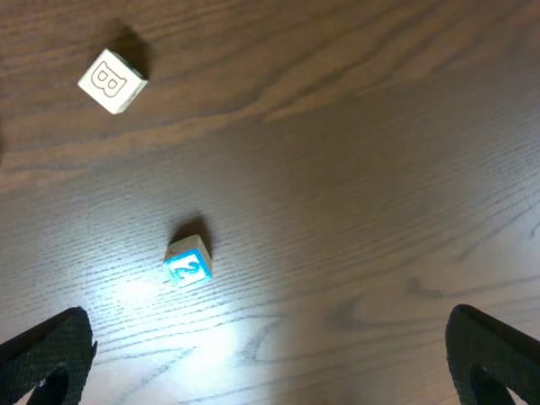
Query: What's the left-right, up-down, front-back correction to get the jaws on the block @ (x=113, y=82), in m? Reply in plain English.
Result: Roughly 0.100 m left, 0.043 m up and 0.177 m forward.
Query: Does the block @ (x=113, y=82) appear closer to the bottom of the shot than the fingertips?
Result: No.
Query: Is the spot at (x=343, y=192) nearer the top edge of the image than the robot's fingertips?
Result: Yes.
